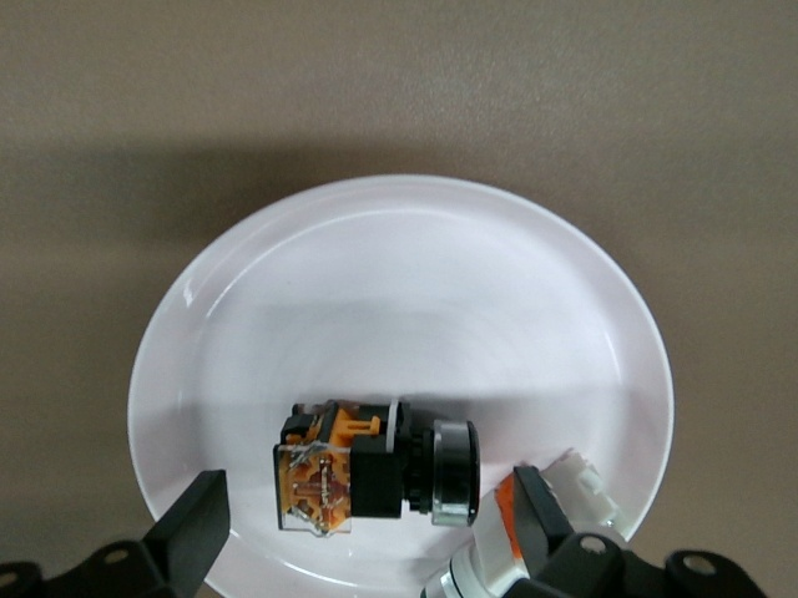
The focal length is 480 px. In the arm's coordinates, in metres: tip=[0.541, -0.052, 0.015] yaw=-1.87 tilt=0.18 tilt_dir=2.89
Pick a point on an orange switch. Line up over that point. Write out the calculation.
Orange switch: at (362, 467)
Spot straight below the gripper: (370, 476)
Gap right in the picture ~ -0.002 m
Gap up in the picture ~ 0.010 m
Picture right, in the arm's axes = (cos(yaw), sin(yaw)) = (cos(-1.87), sin(-1.87)) = (-0.295, -0.956)
Picture up, in the arm's axes = (-sin(yaw), cos(yaw)) = (0.956, -0.295)
Move = gap right * picture right + gap up * picture up = -0.002 * (-0.295, -0.956) + 0.010 * (0.956, -0.295) = (0.010, -0.001) m
New position = tip + move = (0.541, -0.052) + (0.010, -0.001) = (0.551, -0.053) m
Distance to move = sqrt(0.010**2 + (-0.001)**2) = 0.010 m
Lined up before moving (within 0.02 m)? 0.010 < 0.02, so yes
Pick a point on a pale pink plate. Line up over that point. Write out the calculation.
Pale pink plate: at (412, 299)
Spot straight below the gripper: (370, 476)
Gap right in the picture ~ 0.016 m
Gap up in the picture ~ 0.057 m
Picture right, in the arm's axes = (cos(yaw), sin(yaw)) = (cos(-1.87), sin(-1.87)) = (-0.295, -0.956)
Picture up, in the arm's axes = (-sin(yaw), cos(yaw)) = (0.956, -0.295)
Move = gap right * picture right + gap up * picture up = 0.016 * (-0.295, -0.956) + 0.057 * (0.956, -0.295) = (0.050, -0.032) m
New position = tip + move = (0.541, -0.052) + (0.050, -0.032) = (0.591, -0.084) m
Distance to move = sqrt(0.050**2 + (-0.032)**2) = 0.059 m
Lined up before moving (within 0.02 m)? 0.059 >= 0.02, so no
